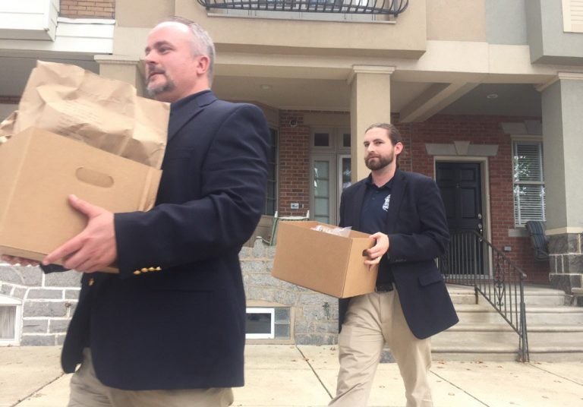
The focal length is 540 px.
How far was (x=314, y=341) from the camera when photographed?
6.87 m

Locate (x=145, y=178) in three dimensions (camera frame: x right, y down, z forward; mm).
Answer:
(-394, -66, 1444)

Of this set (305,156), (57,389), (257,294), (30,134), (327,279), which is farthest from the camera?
(305,156)

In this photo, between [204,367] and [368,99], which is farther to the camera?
[368,99]

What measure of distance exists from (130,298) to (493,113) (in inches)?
404

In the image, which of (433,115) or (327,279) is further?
(433,115)

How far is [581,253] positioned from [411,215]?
5.60m

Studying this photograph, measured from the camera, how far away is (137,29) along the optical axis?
7.46 metres

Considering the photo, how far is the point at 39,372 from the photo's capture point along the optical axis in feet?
17.6

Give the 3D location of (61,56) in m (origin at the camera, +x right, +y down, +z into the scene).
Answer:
(-3.26, -2.08, 7.61)

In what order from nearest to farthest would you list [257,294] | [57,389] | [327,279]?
[327,279] → [57,389] → [257,294]

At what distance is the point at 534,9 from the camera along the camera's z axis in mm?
7945

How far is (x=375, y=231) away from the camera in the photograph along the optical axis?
340 centimetres

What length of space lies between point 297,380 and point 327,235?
109 inches

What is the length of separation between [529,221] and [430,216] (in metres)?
7.88

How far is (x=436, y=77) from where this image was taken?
26.5 ft

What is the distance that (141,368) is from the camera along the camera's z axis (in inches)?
57.5

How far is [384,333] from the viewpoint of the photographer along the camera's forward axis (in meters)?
3.25

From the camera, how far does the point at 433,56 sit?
309 inches

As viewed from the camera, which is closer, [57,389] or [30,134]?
[30,134]

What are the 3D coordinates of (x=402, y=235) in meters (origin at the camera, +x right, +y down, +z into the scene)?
(0.65, 0.19, 3.15)

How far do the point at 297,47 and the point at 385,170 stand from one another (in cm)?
439

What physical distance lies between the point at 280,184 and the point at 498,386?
5717 millimetres
